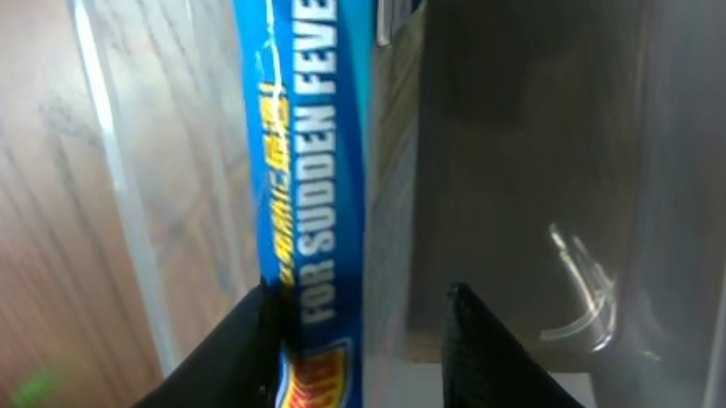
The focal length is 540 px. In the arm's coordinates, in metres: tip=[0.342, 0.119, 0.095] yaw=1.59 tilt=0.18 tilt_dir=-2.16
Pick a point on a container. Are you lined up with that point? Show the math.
Container: at (656, 86)
Going straight down, the gripper lands at: (405, 134)
Gap right in the picture ≈ 0.081 m
Gap up in the picture ≈ 0.022 m
Picture right, in the arm's axes = (cos(yaw), sin(yaw)) = (cos(1.59), sin(1.59)) = (-0.019, 1.000)
Picture up, in the arm's axes = (-sin(yaw), cos(yaw)) = (-1.000, -0.019)
Move = gap right * picture right + gap up * picture up = 0.081 * (-0.019, 1.000) + 0.022 * (-1.000, -0.019) = (-0.024, 0.081) m
Goal = tip + move = (0.342, 0.119) + (-0.024, 0.081) = (0.318, 0.200) m
Distance to move = sqrt((-0.024)^2 + 0.081^2) = 0.084 m
Lined up (within 0.02 m)? 0.084 >= 0.02, so no
